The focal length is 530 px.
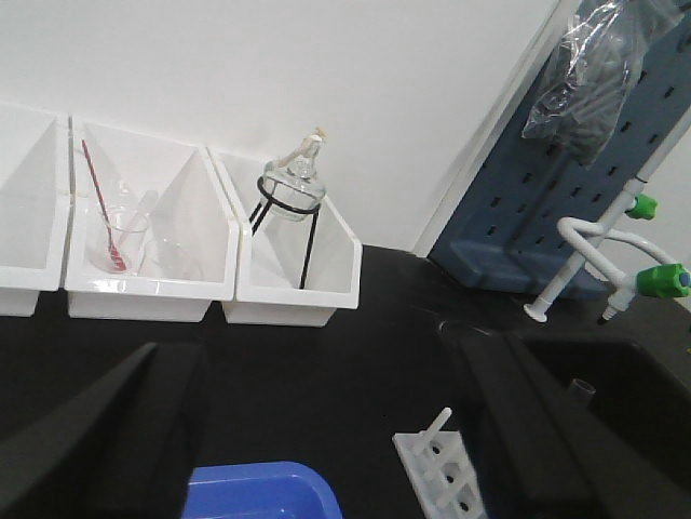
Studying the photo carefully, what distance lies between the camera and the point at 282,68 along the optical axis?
0.667 m

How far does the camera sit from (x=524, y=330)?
0.890 m

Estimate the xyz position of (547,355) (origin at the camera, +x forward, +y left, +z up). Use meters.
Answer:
(0.913, -0.366, -0.201)

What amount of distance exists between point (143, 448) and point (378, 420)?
0.521m

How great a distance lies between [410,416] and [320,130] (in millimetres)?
339

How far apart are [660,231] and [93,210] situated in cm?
128.4

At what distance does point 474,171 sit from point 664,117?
0.382 metres

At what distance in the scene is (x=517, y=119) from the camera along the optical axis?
830 millimetres

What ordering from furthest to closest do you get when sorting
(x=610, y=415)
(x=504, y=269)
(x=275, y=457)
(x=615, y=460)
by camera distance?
(x=610, y=415) > (x=504, y=269) > (x=275, y=457) > (x=615, y=460)

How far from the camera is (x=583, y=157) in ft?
2.804

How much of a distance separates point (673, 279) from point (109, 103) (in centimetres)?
69.6

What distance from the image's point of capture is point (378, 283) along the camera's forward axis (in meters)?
0.815

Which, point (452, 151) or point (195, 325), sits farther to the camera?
point (452, 151)

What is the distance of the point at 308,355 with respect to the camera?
0.608 metres

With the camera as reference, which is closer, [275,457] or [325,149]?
[275,457]

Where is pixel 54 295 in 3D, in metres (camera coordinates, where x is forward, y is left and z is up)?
(0.523, 0.271, -0.057)

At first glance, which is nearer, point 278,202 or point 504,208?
point 278,202

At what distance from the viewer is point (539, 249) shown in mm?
1058

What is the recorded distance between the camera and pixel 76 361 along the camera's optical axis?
473 mm

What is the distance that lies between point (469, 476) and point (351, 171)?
1.515 feet

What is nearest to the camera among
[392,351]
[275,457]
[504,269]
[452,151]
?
[275,457]

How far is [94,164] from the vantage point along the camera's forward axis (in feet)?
2.055

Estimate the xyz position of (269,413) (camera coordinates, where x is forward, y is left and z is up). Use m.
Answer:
(0.515, 0.061, -0.170)
